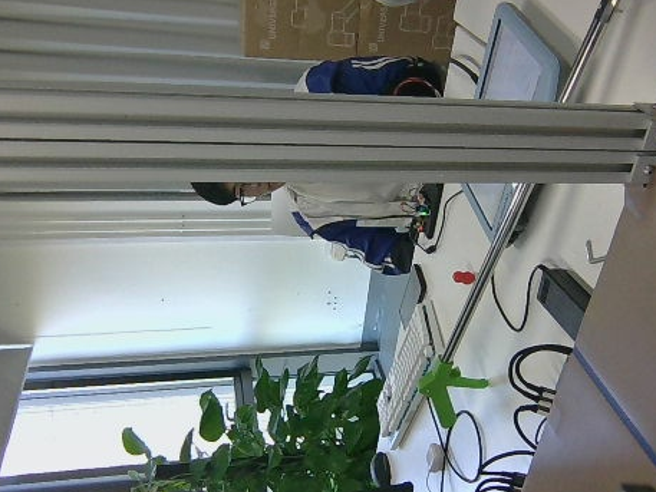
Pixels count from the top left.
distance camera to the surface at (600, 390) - 65.1 cm
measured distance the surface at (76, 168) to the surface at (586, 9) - 62.1 cm
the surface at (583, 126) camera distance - 52.5 cm
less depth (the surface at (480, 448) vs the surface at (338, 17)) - the surface at (480, 448)
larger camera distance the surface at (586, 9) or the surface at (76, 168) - the surface at (586, 9)
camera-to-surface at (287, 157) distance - 49.2 cm
